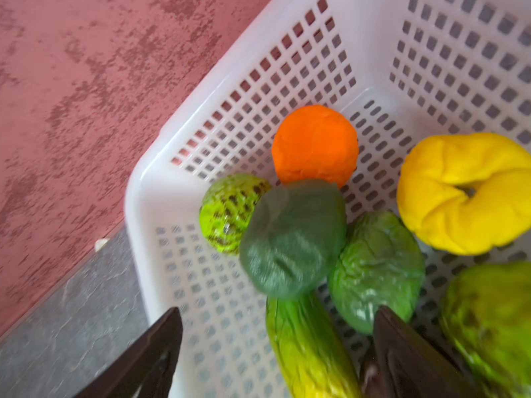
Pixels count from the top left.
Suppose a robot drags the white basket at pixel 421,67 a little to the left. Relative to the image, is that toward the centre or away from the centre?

toward the centre

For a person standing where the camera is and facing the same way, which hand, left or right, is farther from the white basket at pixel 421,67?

left

